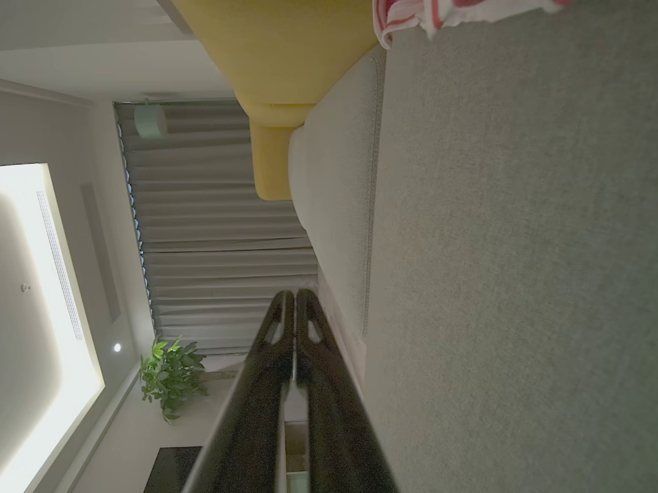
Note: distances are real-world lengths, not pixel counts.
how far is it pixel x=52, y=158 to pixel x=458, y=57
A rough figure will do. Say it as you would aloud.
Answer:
Three hundred forty-seven centimetres
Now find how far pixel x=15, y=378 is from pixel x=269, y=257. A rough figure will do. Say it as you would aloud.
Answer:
Two hundred fifty-four centimetres
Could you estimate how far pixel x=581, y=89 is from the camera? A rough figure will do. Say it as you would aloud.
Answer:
Fourteen centimetres
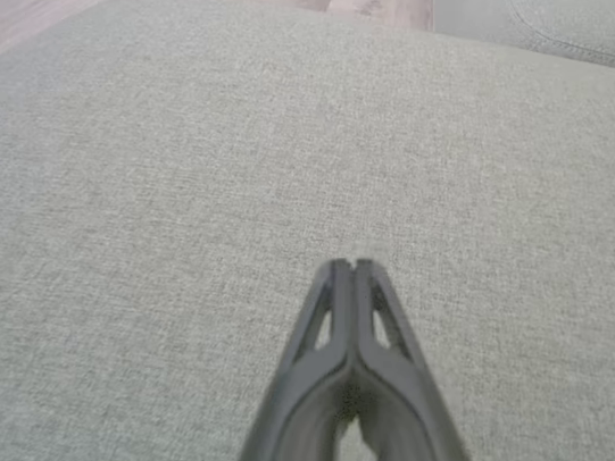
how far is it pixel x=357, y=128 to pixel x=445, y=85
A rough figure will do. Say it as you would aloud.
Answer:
Nine centimetres
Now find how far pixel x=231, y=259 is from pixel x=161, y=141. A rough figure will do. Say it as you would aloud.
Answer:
Eight centimetres
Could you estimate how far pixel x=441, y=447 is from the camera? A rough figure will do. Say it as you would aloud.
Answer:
Six centimetres
